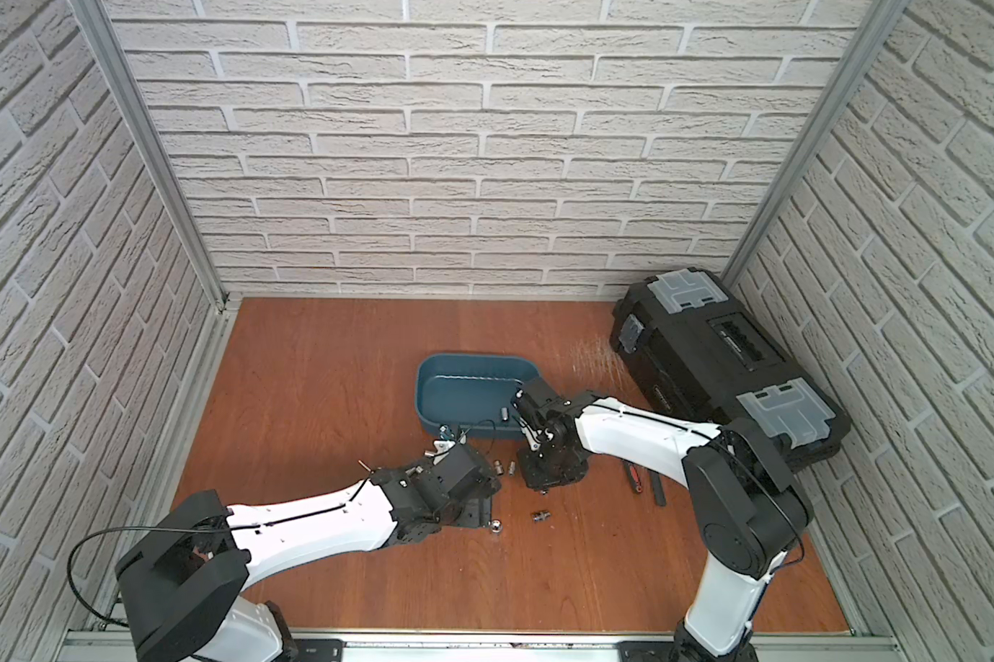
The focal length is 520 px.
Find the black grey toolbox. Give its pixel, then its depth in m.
(680, 333), 0.954 m
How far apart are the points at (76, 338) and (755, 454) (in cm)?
90.4
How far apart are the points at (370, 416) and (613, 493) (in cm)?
48.1
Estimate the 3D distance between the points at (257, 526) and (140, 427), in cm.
62.5
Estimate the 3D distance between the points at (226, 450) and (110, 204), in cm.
46.6
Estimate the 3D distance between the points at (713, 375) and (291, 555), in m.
0.740
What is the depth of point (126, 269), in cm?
90.9
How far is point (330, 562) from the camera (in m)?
0.855
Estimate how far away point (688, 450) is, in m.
0.531
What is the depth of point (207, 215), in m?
1.095
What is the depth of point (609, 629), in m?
0.793
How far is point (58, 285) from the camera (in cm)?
73.8
